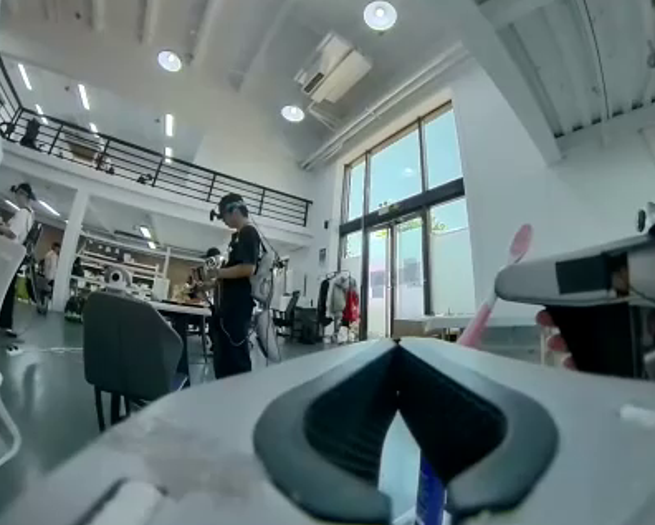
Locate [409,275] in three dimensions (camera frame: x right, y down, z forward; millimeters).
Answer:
(1317, 246, 3967)

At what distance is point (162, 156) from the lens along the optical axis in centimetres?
495.0

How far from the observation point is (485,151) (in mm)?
2582

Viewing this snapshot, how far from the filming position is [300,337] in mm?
5354

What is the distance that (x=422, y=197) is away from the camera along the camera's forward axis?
372.1 centimetres

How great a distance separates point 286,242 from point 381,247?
8.056ft

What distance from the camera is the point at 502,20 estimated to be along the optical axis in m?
0.757

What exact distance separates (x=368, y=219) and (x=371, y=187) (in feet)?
2.370

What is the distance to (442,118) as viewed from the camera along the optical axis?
349.3cm

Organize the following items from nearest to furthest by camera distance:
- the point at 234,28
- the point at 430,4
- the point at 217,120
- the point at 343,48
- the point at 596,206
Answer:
the point at 430,4 → the point at 596,206 → the point at 343,48 → the point at 234,28 → the point at 217,120

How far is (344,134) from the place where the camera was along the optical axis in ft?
16.338

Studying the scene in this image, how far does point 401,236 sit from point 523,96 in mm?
3090

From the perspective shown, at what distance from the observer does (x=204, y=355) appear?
3.454 meters

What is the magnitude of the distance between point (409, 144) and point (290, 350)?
434.2 centimetres

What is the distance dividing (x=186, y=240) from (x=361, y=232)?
13.842ft

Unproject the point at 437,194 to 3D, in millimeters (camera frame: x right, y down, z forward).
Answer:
(1673, -1016, 3470)

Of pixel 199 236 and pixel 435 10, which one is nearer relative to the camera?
pixel 435 10

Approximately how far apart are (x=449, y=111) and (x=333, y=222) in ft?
10.953

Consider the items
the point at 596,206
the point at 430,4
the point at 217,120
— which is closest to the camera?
the point at 430,4

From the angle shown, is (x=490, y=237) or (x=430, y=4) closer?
(x=430, y=4)

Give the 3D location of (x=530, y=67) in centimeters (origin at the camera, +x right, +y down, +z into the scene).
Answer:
(146.7, -143.2, 109.4)

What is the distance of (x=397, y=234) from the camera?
4.251 metres

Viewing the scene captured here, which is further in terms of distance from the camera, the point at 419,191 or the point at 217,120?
the point at 217,120
